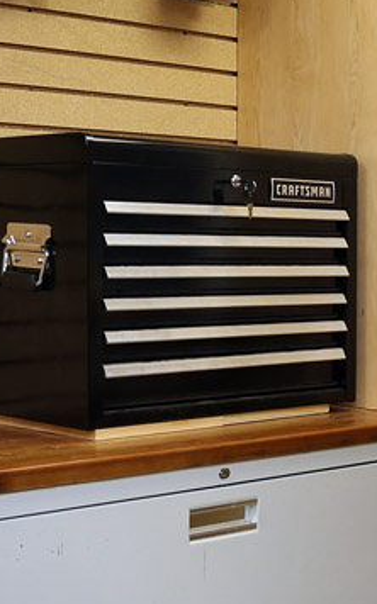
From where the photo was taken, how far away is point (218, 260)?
9.00 ft

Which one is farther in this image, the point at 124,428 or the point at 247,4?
the point at 247,4

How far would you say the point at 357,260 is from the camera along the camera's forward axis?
3.11 metres

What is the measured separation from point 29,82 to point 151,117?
359 mm

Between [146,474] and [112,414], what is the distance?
174 mm

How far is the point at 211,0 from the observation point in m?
3.25

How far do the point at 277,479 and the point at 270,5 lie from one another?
126 cm

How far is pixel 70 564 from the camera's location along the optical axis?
2.28m

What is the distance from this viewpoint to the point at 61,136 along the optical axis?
2.54m

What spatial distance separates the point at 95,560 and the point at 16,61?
3.86ft

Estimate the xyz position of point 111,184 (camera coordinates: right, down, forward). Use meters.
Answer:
(-0.14, -0.22, 2.50)

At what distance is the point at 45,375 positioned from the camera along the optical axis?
8.61 ft

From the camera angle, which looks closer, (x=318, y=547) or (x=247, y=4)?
(x=318, y=547)

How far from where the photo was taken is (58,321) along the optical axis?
2.58 m

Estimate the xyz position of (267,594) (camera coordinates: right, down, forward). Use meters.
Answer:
(0.16, 0.59, 2.61)

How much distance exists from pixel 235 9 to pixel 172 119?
35 centimetres

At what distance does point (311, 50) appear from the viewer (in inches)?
126

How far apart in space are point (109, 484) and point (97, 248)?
0.45 m

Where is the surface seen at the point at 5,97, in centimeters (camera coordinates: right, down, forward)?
(-39, -44, 294)

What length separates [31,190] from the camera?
264 centimetres

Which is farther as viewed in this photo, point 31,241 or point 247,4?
point 247,4
